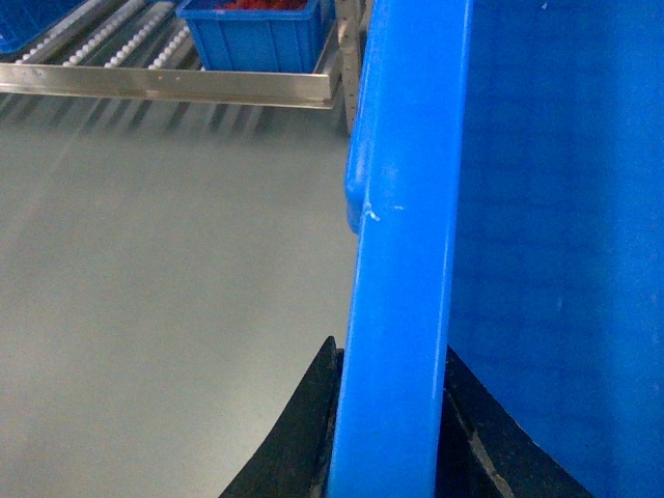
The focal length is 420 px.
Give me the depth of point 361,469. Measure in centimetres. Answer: around 6.0 cm
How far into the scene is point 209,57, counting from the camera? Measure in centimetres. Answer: around 118.6 cm
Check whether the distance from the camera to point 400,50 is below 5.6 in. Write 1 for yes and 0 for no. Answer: 1
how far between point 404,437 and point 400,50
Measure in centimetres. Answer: around 6.5 cm
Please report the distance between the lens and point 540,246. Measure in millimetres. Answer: around 216 mm
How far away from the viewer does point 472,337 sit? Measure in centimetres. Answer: around 21.6 cm
